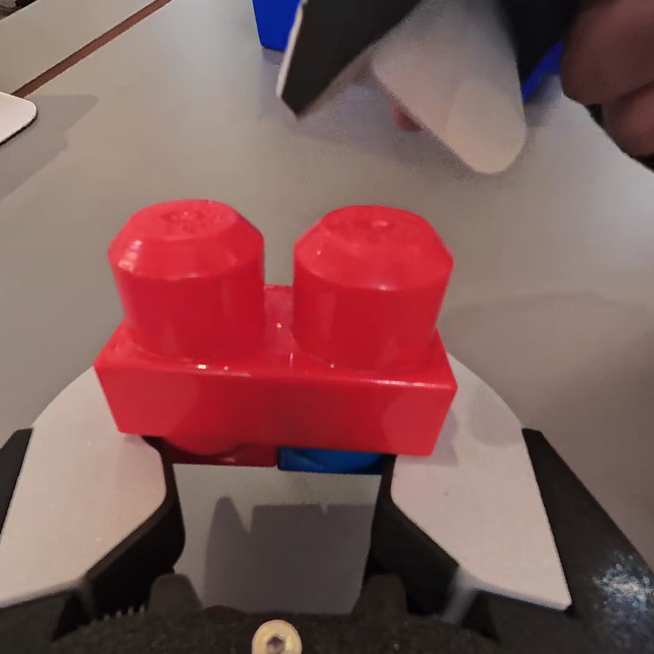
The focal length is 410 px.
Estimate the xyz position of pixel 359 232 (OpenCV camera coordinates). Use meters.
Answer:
(0.004, -0.014, 0.067)

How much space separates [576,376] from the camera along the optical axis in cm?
22.6

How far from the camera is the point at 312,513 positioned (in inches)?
7.08

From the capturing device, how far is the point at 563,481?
7.8 centimetres

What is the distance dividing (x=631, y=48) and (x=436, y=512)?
12.4 centimetres

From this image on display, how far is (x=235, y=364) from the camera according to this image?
6.8 centimetres

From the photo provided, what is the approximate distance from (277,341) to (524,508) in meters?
0.052

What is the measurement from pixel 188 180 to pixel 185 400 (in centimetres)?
29.1

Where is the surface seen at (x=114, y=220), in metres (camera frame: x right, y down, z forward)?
(-0.159, -0.077, 0.292)

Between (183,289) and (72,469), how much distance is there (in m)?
0.043

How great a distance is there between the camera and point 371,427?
2.96 inches

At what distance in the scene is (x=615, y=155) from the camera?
1.099 ft

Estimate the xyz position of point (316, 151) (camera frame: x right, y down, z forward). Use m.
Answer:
(-0.012, -0.137, 0.340)

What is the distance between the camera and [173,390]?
0.069 meters

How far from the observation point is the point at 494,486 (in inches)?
2.97

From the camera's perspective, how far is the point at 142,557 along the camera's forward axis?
0.061 m
